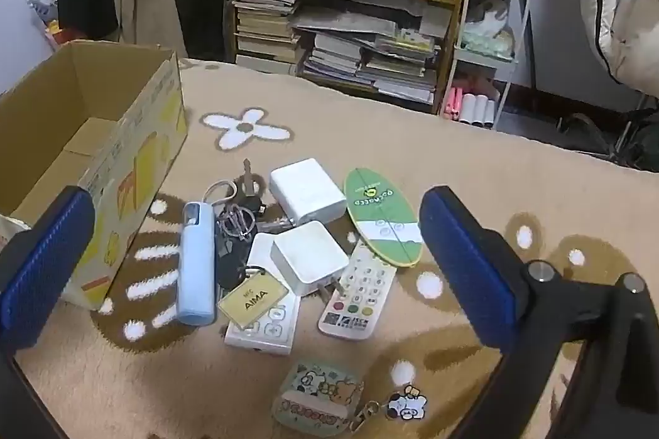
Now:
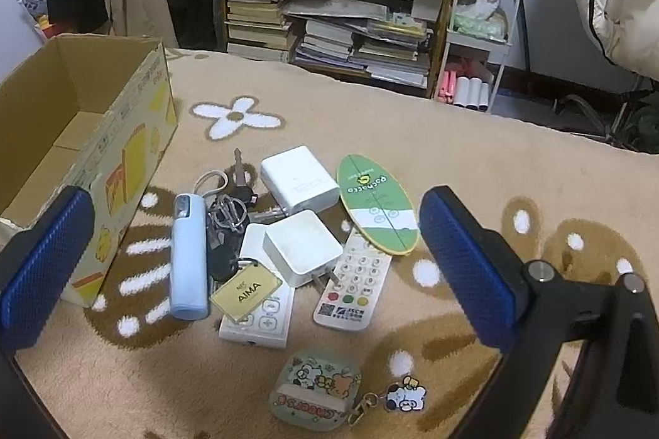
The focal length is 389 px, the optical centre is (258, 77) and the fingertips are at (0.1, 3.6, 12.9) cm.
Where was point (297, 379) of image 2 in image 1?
[301, 385]
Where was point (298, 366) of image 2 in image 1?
[302, 373]
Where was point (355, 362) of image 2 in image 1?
[358, 370]
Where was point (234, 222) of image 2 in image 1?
[242, 231]
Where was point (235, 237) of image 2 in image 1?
[243, 245]
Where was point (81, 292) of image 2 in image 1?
[89, 295]
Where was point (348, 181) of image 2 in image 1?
[355, 194]
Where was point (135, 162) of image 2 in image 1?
[145, 170]
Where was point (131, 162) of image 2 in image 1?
[142, 170]
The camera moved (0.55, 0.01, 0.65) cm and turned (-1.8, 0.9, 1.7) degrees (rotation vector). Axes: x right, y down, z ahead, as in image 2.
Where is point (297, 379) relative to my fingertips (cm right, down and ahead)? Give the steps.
Match in image 1: (301, 385)
Lens distortion: too large to triangulate
Estimated depth ~ 19.0 cm
Right of the camera ~ 2.5 cm
Down from the camera ~ 19.1 cm
Offset = (right, down, depth) - fingertips = (2.5, 19.1, 19.0) - (0.1, 3.6, 12.9) = (2.4, 15.5, 6.1) cm
Between the fingers? no
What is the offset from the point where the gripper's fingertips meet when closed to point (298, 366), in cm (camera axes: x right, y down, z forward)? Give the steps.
Match in image 1: (302, 373)
Lens distortion: too large to triangulate
Estimated depth ~ 19.8 cm
Right of the camera ~ 2.6 cm
Down from the camera ~ 18.5 cm
Offset = (right, down, depth) - fingertips = (2.6, 18.5, 19.8) - (0.1, 3.6, 12.9) = (2.5, 14.9, 6.9) cm
Between the fingers? no
